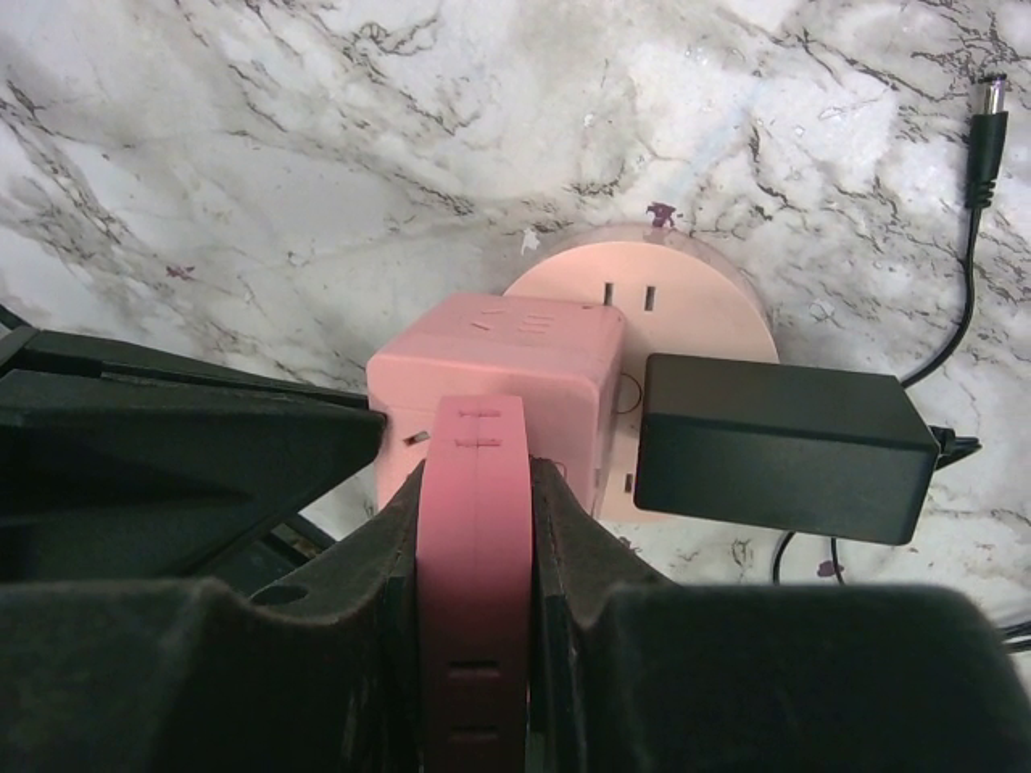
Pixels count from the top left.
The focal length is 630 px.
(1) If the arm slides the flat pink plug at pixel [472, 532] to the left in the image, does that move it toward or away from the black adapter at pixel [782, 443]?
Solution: Away from
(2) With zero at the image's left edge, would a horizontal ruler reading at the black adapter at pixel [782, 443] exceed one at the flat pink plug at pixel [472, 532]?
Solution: Yes
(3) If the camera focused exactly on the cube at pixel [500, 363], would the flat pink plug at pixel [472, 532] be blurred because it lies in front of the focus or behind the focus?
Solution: In front of the focus
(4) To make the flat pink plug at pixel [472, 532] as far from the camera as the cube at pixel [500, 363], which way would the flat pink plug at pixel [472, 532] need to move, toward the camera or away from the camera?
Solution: Away from the camera
